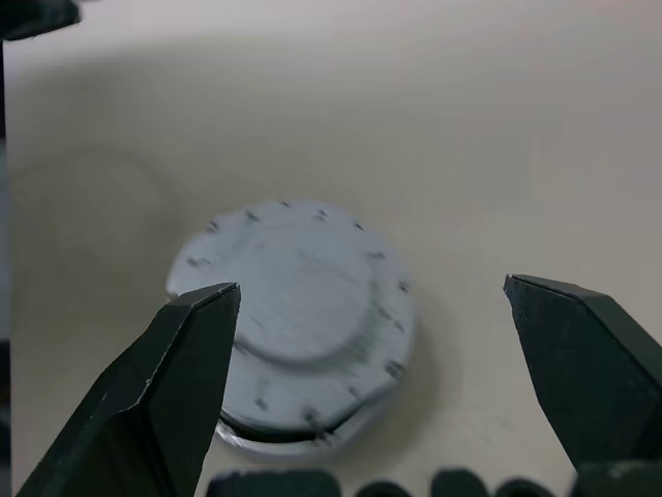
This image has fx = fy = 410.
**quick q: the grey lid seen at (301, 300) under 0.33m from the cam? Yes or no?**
Yes

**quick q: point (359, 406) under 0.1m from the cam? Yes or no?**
No

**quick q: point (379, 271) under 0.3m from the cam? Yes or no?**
Yes

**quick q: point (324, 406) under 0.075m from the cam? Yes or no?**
No

